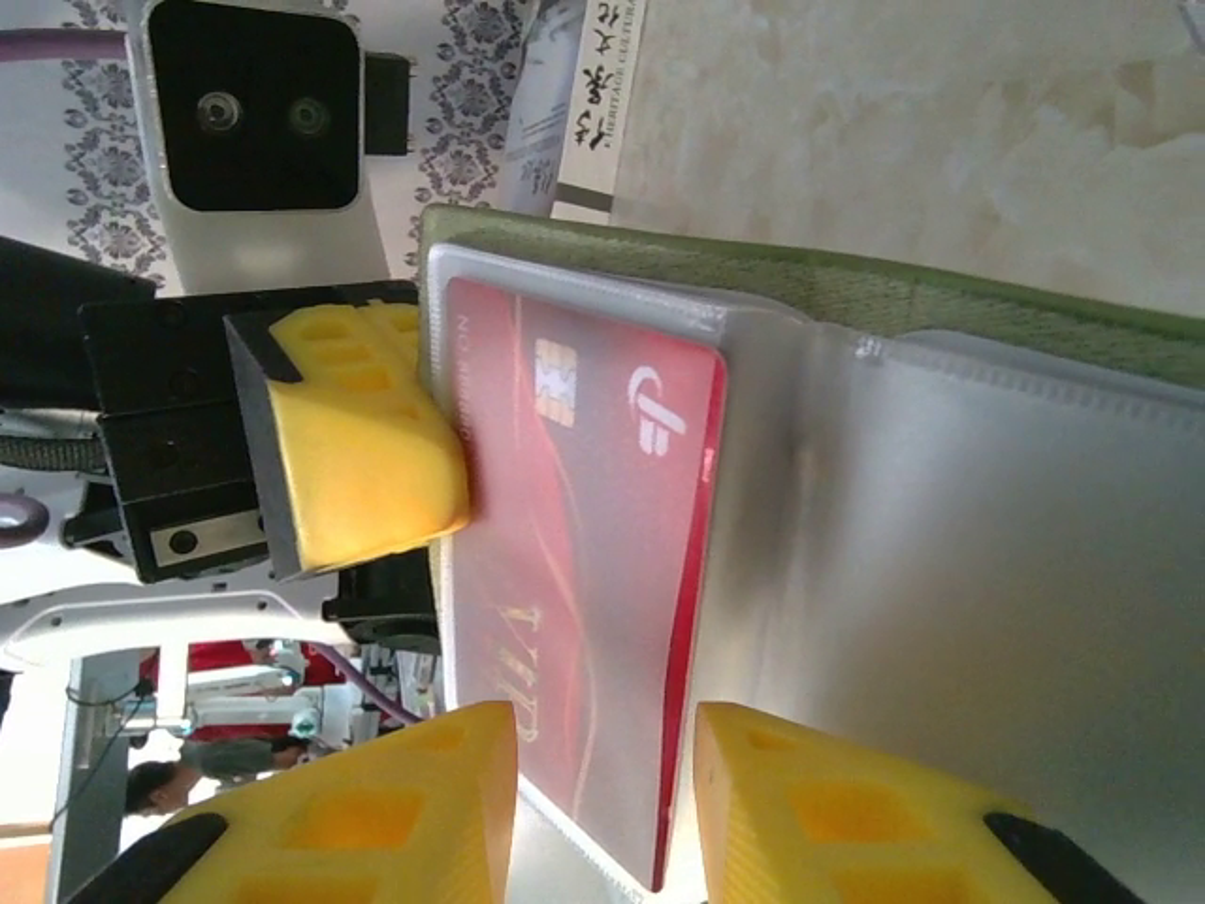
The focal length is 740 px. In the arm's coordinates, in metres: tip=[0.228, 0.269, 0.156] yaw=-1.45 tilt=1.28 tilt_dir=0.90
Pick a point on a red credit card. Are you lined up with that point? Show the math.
Red credit card: at (588, 415)
Spot straight below the gripper: (668, 737)
Error right in the image ≈ 0.007 m (measured parallel to the ground, though from here the point appears left of the landing spot)
Error up in the image ≈ 0.040 m
Image right, in the arm's axes = (cos(yaw), sin(yaw)) = (cos(-1.45), sin(-1.45)) = (0.121, -0.993)
Image up, in the arm's axes = (-sin(yaw), cos(yaw)) = (0.993, 0.121)
Move = error right × image right + error up × image up = 0.007 × (0.121, -0.993) + 0.040 × (0.993, 0.121) = (0.041, -0.002) m
Goal = tip + move = (0.228, 0.269) + (0.041, -0.002) = (0.269, 0.267) m
Distance to move = √(0.041² + (-0.002)²) = 0.041 m
Lined up (within 0.02 m)? 0.041 ≥ 0.02, so no
